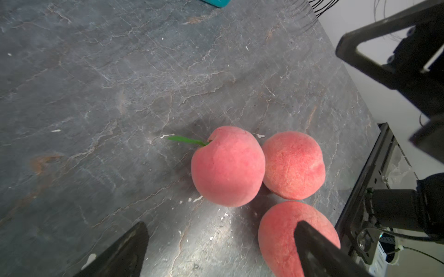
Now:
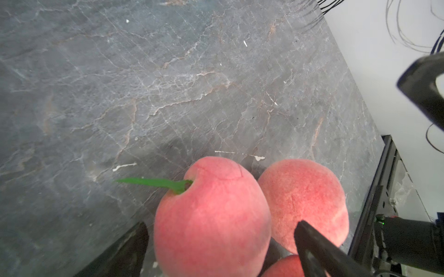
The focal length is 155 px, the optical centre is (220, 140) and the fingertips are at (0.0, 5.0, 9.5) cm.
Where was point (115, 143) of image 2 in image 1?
[160, 120]
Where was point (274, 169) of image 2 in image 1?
[270, 139]
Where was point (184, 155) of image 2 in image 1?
[204, 130]
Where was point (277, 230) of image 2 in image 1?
[273, 179]
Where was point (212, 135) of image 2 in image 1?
[224, 117]
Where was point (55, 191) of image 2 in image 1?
[129, 148]
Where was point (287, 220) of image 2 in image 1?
[279, 170]
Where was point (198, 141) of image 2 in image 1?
[214, 121]
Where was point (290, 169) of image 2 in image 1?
[281, 136]
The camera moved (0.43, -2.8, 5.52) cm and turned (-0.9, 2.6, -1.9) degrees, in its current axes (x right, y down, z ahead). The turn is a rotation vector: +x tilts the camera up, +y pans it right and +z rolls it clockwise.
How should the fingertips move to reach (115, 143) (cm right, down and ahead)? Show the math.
Match in image 1: (160, 120)
Lens distortion: small
Without the rotation = (160, 120) rotated by (0.9, -2.6, 1.9) degrees = (152, 115)
Shift in x = 152 - 115 = 37 px
Pixels from centre = 152 - 220 = -68 px
Depth = (focal length · move right - pixels from centre · move ahead) / shift = (155 · 0.43 - (-68) · 5.52) / 37 = (66.65 - (-375.36)) / 37 = 442.01 / 37 = 11.9 cm
Right of the camera = (x - centre x) · depth / focal length = (115 - 220) · 11.9 / 155 = -8.1 cm
Down from the camera = (y - centre y) · depth / focal length = (143 - 140) · 11.9 / 155 = 0.2 cm
Offset = (right, down, depth) - fingertips = (-8.1, 0.2, 11.9) - (0.0, 5.0, 9.5) = (-8.1, -4.8, 2.4) cm
If I closed now, would that point be between the fingertips? no
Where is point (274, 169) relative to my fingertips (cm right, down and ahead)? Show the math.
Match in image 1: (270, 139)
Lens distortion: small
Without the rotation = (270, 139) rotated by (0.9, -2.6, 1.9) degrees = (262, 138)
Shift in y = 138 - 169 = -31 px
Pixels from centre = 138 - 140 = -2 px
Depth = (focal length · move down - pixels from centre · move ahead) / shift = (155 · (-2.8) - (-2) · 5.52) / (-31) = (-434 - (-11.04)) / (-31) = -422.96 / (-31) = 13.6 cm
Right of the camera = (x - centre x) · depth / focal length = (274 - 220) · 13.6 / 155 = 4.7 cm
Down from the camera = (y - centre y) · depth / focal length = (169 - 140) · 13.6 / 155 = 2.5 cm
Offset = (right, down, depth) - fingertips = (4.7, 2.5, 13.6) - (0.0, 5.0, 9.5) = (4.7, -2.5, 4.1) cm
If I closed now, would that point be between the fingertips? no
